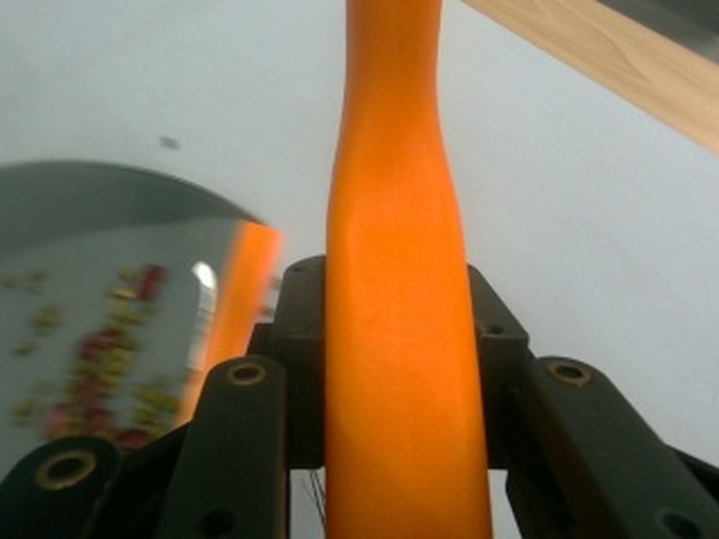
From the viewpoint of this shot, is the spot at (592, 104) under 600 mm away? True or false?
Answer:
true
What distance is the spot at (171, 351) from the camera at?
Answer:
~187 mm
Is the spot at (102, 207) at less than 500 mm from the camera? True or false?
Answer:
true
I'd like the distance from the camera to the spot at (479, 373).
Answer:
~80 mm
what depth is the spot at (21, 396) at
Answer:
~176 mm
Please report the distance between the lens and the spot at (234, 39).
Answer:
~277 mm
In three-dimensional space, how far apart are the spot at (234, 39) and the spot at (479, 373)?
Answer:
~264 mm
